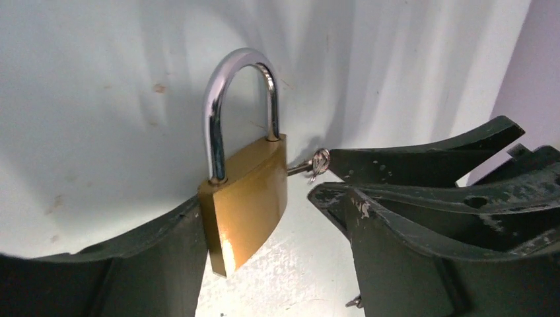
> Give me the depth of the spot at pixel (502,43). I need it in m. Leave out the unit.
0.406
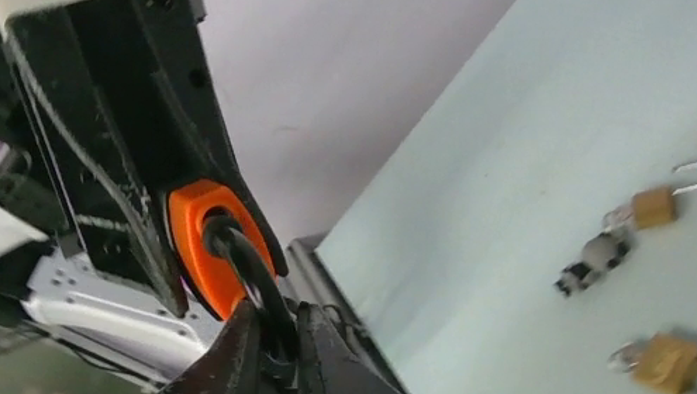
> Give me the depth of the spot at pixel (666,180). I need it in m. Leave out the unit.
0.488
